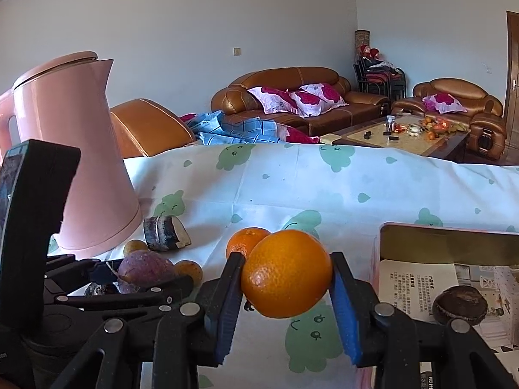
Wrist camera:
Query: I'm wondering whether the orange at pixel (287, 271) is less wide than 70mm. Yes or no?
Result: Yes
